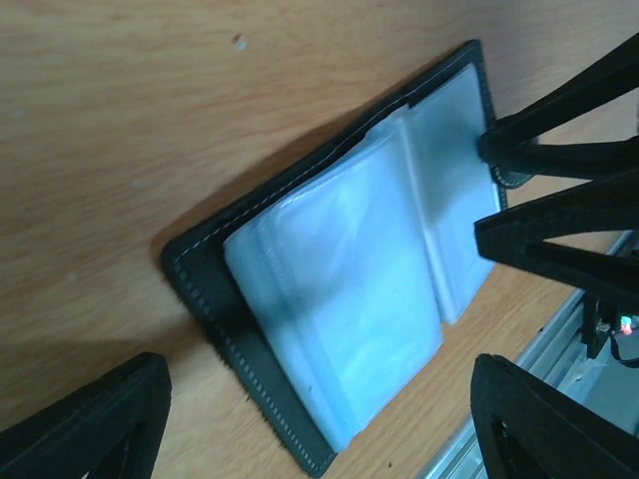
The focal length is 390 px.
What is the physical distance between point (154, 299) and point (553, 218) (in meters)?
0.111

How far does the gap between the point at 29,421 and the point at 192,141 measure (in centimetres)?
6.3

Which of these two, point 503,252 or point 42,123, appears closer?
point 42,123

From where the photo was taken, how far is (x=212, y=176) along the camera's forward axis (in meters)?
0.098

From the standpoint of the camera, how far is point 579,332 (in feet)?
1.105

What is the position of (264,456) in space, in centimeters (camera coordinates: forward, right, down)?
(12.4, -1.7, 7.1)

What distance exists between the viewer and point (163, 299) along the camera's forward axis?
95 mm

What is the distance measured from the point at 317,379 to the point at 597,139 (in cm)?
29.7

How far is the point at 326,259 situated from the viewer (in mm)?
116

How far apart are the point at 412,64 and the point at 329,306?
9.2 cm

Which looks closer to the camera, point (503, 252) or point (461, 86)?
point (503, 252)

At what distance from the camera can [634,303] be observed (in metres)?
0.116

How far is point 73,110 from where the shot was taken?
7.7 cm

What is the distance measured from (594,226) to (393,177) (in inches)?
2.26

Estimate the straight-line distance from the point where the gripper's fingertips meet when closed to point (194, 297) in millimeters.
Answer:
36

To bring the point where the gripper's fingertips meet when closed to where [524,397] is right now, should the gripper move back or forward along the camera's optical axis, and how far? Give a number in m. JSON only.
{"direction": "back", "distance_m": 0.025}

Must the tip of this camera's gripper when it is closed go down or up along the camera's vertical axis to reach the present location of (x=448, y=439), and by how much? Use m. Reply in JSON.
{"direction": "down", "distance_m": 0.075}

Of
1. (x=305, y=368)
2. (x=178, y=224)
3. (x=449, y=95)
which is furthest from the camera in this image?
(x=449, y=95)

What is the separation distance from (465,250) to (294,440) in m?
0.105

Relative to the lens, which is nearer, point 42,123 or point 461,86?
point 42,123

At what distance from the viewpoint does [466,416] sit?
22.0 centimetres

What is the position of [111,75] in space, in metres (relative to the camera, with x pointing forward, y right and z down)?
(0.080, -0.042, -0.033)

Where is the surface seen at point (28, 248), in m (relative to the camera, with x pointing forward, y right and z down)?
(0.076, -0.056, 0.002)

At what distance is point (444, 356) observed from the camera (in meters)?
0.191

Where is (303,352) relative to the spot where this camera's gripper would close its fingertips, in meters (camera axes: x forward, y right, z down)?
(0.022, -0.005, 0.001)

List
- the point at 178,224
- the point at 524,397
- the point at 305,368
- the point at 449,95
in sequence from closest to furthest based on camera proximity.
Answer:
the point at 524,397 → the point at 178,224 → the point at 305,368 → the point at 449,95

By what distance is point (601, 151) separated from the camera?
162 millimetres
